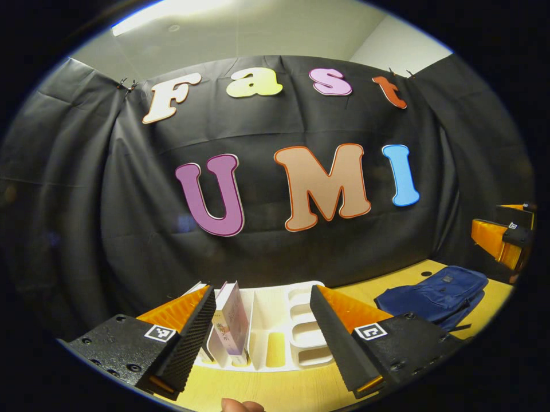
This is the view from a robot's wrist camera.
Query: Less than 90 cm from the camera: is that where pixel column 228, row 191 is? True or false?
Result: True
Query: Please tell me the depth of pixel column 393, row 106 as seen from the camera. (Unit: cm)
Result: 64.7 cm, roughly.
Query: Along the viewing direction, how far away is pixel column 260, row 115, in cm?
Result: 61.2 cm from the camera.
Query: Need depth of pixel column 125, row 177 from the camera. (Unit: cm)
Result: It's roughly 55.4 cm from the lens.
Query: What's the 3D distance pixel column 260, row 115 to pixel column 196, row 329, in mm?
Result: It comes to 713 mm.
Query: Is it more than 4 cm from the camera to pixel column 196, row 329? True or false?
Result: True
